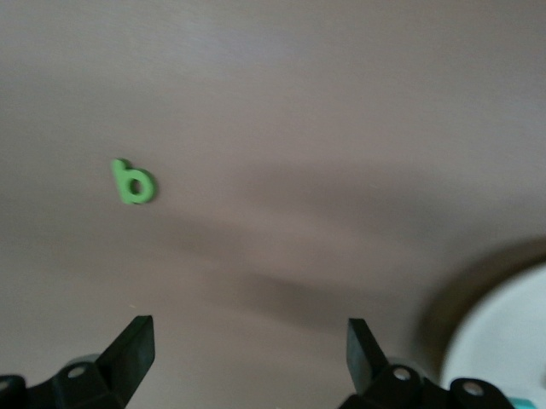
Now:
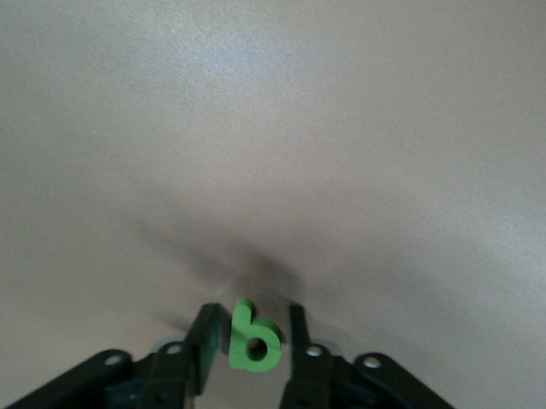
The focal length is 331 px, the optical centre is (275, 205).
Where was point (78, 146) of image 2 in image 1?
out of view
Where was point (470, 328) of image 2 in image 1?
[266, 133]
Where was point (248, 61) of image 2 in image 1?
out of view
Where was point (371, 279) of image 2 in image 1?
[190, 120]
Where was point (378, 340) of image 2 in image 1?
[211, 161]
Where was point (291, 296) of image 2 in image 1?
[147, 149]
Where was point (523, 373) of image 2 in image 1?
[312, 153]
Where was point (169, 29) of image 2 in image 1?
out of view
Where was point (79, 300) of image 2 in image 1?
[26, 196]
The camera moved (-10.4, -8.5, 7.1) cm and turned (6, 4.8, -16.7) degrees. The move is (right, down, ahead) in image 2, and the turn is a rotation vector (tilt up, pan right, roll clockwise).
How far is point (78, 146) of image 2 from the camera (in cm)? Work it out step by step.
Same point in image 1: out of view, so can't triangulate
Depth by eye: about 14.9 cm
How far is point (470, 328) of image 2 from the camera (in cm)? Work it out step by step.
Same point in image 1: (266, 133)
Lens distortion: small
With the camera's turn undone = (266, 133) rotated by (-6, -4.8, 16.7) degrees = (255, 164)
Parallax in x = 255 - 470 = -215 px
Pixels from centre = 255 - 275 = -20 px
Depth = (focal length * move right - pixels from centre * move ahead) / parallax = (331 * (-10.4) - (-20) * 7.1) / (-215) = (-3442.4 - (-142)) / (-215) = -3300.4 / (-215) = 15.4 cm
